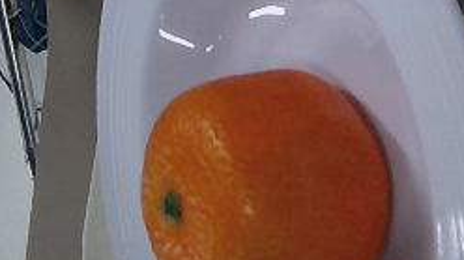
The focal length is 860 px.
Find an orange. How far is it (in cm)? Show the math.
Location: (268, 176)
Opposite edges: (147, 222), (384, 163)
Apparent size = √((384 - 147)² + (222 - 163)²) = 244 px
Real size ≈ 6.9 cm
Depth = focal length · real size / apparent size = 860 · 6.9 / 244 = 24.3 cm
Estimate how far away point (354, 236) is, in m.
0.235
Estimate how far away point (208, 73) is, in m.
0.302
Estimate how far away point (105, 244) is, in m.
0.439
